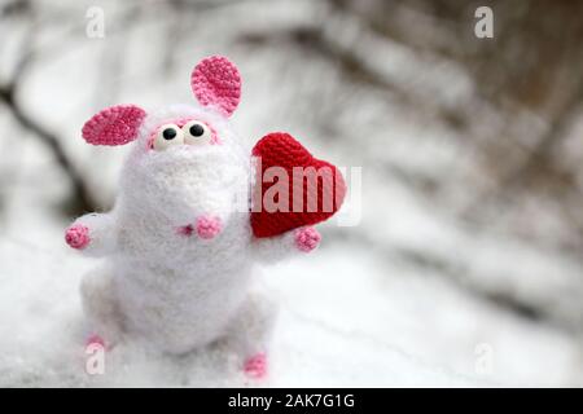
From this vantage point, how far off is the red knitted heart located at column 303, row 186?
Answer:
Estimated at 389 millimetres.
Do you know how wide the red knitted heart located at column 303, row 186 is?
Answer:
Probably around 36 millimetres.
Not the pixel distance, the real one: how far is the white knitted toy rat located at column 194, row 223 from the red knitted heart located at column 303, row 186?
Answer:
approx 43 millimetres
